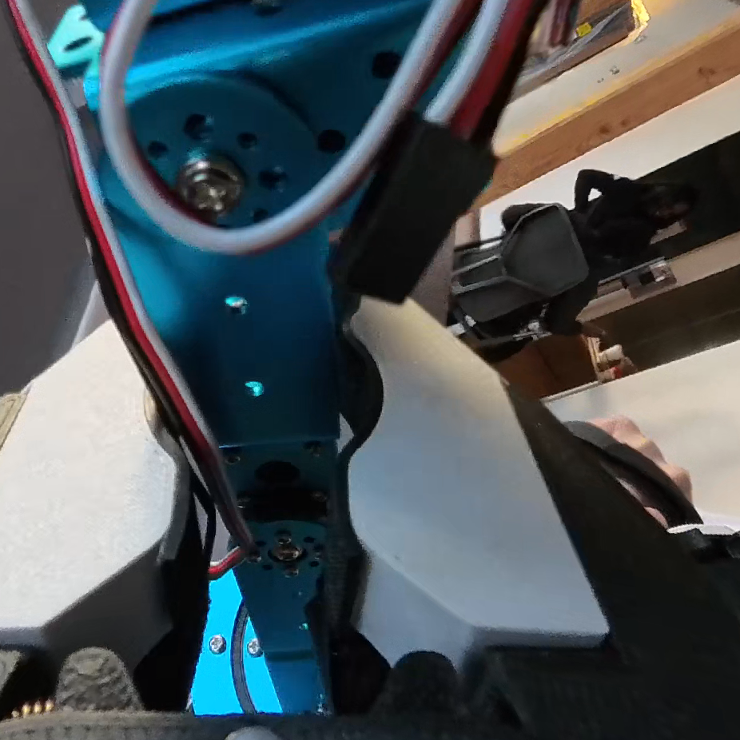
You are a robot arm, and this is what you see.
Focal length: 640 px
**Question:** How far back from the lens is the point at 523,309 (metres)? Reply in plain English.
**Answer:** Somewhere near 3.619 m.

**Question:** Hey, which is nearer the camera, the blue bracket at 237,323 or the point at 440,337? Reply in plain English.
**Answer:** Going with the blue bracket at 237,323.

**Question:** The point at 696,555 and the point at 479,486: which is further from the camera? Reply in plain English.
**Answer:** The point at 696,555, I'd say.

